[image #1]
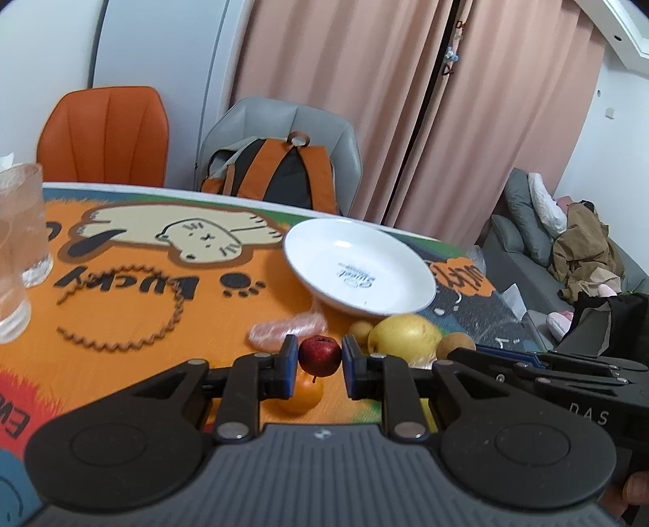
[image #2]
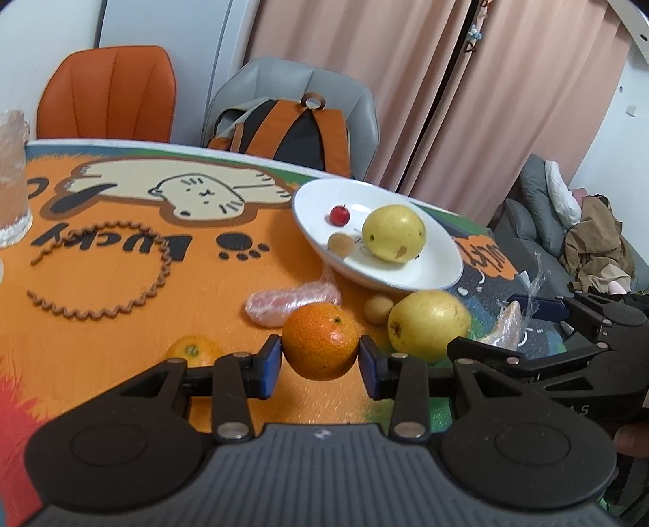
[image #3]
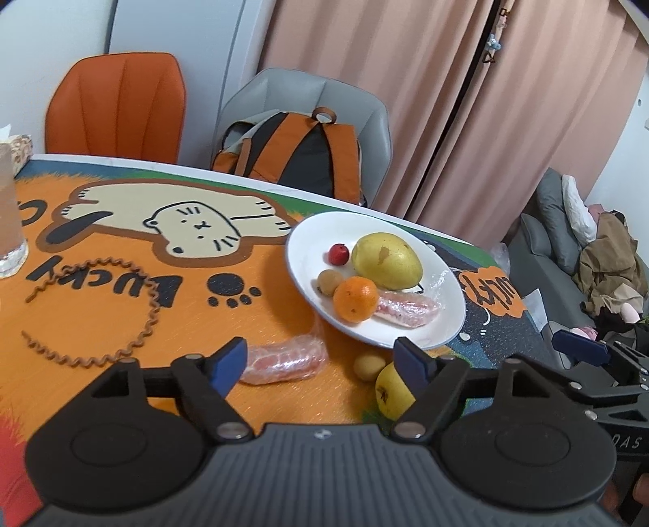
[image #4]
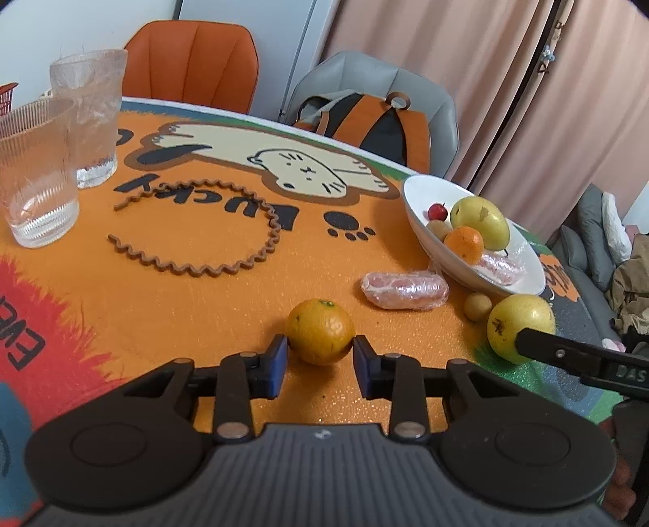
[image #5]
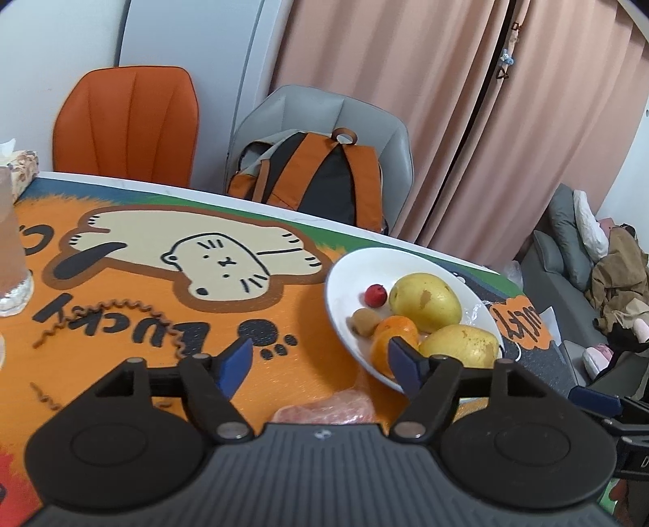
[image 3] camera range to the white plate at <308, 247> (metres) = 0.324
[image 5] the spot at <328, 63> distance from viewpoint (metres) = 1.145
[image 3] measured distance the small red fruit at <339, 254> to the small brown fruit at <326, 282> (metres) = 0.057
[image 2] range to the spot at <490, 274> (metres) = 0.412
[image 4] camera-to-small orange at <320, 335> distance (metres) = 0.149
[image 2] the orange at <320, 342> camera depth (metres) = 0.133
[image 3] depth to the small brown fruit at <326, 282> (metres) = 0.290
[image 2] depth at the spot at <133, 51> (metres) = 0.635
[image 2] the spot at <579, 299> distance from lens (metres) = 0.176
